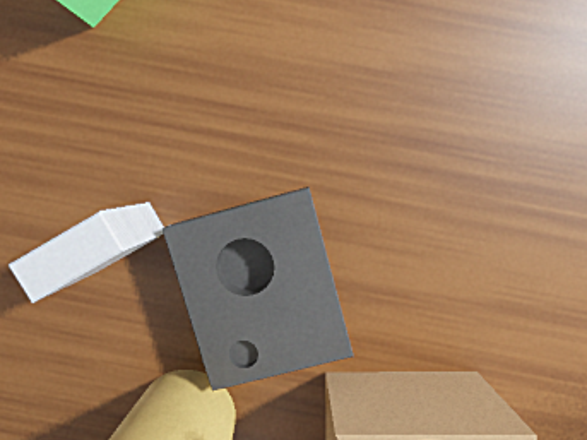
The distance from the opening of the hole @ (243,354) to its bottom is 0.4cm.
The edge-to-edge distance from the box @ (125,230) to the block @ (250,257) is 0.5cm.
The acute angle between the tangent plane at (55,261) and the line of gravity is 90°.
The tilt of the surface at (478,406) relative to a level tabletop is 90°.
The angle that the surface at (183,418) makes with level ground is 89°.
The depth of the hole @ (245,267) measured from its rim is 1.1cm.
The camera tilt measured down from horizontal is 85°.
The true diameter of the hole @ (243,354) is 1.2cm.
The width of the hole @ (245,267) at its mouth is 2.3cm.
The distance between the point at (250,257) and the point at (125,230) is 5.3cm.
